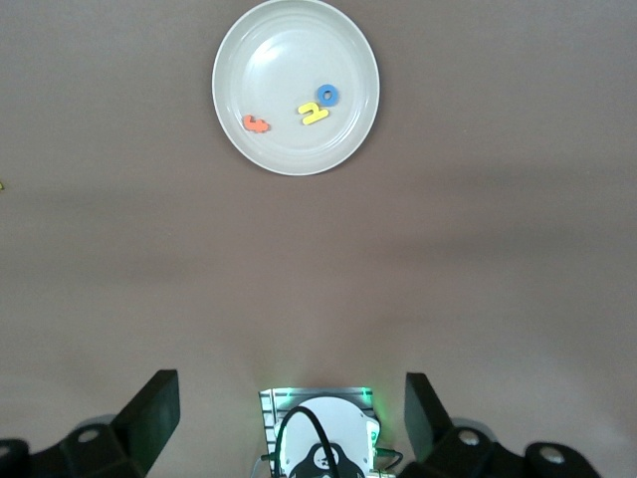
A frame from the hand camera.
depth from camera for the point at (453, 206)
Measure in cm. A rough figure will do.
53 cm
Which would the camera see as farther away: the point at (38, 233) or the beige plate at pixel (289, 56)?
the point at (38, 233)
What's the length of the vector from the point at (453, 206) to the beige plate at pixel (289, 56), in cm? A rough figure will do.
29 cm
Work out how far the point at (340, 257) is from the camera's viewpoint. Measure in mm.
566 mm
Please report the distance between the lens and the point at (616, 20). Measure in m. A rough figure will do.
0.44 m
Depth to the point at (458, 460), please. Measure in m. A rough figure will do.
0.09 m
